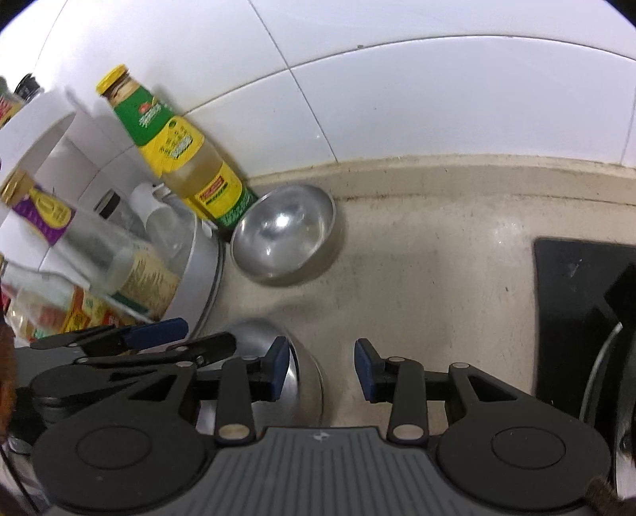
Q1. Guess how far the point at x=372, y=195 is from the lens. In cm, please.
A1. 32.0

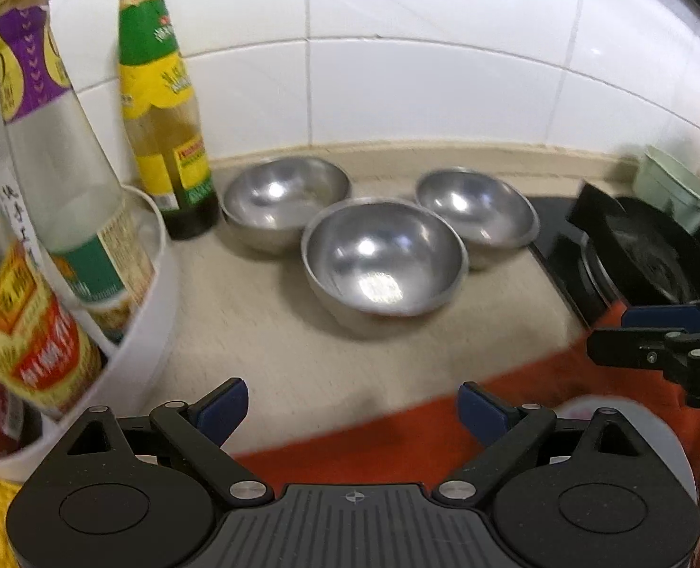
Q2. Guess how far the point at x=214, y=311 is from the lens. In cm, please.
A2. 26.3

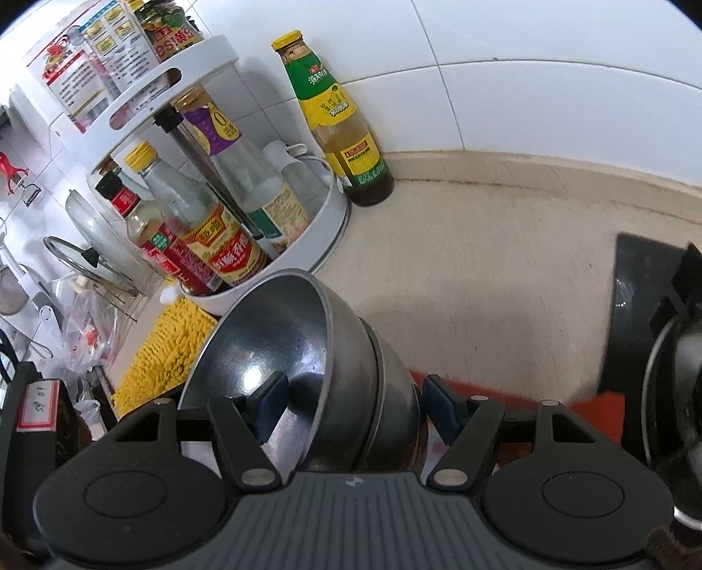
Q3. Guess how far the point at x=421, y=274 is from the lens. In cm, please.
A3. 34.3

